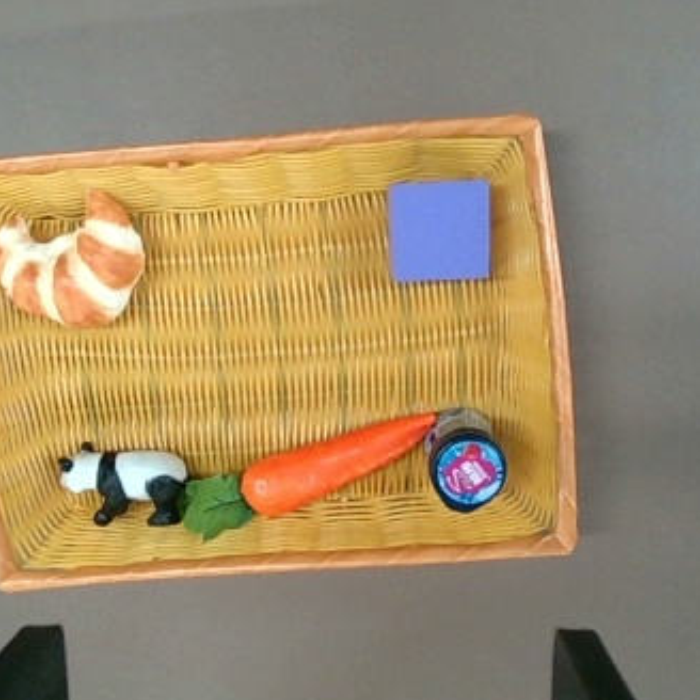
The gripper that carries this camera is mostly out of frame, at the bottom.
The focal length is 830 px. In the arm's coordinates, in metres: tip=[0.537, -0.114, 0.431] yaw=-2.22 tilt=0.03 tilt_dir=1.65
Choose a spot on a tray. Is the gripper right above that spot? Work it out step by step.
Tray: at (269, 314)
Spot straight below the gripper: (360, 389)
Error right in the picture ≈ -0.063 m
Error up in the picture ≈ 0.054 m
Picture right, in the arm's axes = (cos(yaw), sin(yaw)) = (cos(-2.22), sin(-2.22)) = (-0.605, -0.797)
Picture up, in the arm's axes = (-sin(yaw), cos(yaw)) = (0.797, -0.605)
Move = error right × picture right + error up × picture up = -0.063 × (-0.605, -0.797) + 0.054 × (0.797, -0.605) = (0.081, 0.018) m
New position = tip + move = (0.537, -0.114) + (0.081, 0.018) = (0.618, -0.096) m
Distance to move = √(0.081² + 0.018²) = 0.083 m
Lined up (within 0.02 m)? 0.083 ≥ 0.02, so no
